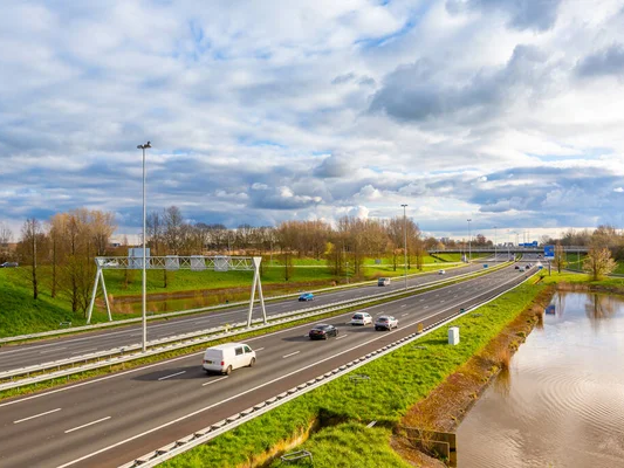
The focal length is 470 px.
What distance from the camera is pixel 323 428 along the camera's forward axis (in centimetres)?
1910

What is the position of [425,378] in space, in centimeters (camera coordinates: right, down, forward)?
(629, 801, 2588)

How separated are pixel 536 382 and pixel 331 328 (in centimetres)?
1555

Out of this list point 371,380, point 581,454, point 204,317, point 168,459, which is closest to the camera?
point 168,459

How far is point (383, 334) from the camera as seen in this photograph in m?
39.8

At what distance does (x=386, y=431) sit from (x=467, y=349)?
16.1 m

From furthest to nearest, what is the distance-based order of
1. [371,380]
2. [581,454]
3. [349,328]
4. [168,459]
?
[349,328]
[371,380]
[581,454]
[168,459]

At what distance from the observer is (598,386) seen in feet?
93.5

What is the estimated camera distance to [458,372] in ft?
94.5

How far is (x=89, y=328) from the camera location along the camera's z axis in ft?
147

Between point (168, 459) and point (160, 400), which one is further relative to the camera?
point (160, 400)

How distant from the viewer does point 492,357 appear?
33877mm

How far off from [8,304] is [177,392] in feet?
108

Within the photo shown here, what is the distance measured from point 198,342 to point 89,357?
25.4ft

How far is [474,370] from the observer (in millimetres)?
30375

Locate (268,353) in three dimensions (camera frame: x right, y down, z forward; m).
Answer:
(-2.95, 8.21, 32.06)

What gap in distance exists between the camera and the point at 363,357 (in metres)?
30.0

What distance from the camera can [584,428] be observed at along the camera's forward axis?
72.5 feet

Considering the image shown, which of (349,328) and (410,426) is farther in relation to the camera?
(349,328)

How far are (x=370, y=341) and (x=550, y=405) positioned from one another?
14129 mm

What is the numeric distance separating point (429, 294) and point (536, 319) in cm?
2286

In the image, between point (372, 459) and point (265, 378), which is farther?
point (265, 378)

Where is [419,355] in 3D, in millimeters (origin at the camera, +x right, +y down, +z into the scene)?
(7089, 7982, 30760)
